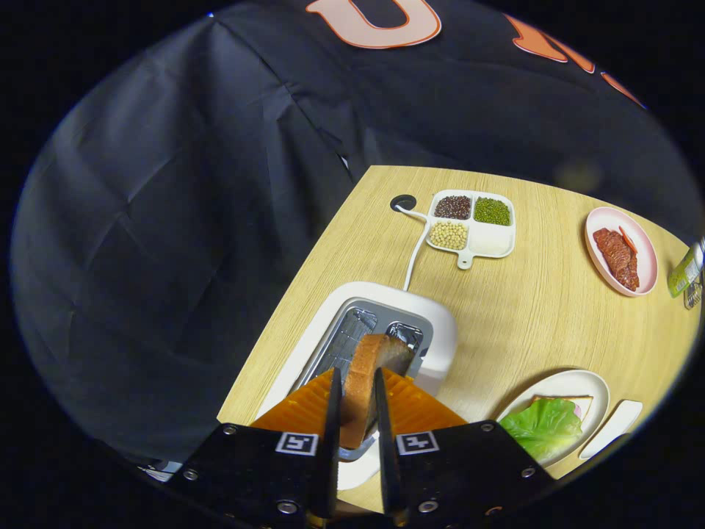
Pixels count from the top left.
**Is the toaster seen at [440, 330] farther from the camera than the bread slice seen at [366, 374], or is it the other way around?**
The toaster is more distant.

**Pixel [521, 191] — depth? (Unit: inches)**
It's roughly 15.4 inches from the lens.

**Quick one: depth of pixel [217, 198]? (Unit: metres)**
That's 0.608 metres.

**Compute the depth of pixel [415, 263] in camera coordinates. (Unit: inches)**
Close to 15.4 inches.

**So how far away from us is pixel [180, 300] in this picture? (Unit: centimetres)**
57.3 centimetres.

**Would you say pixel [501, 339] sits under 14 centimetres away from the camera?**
no

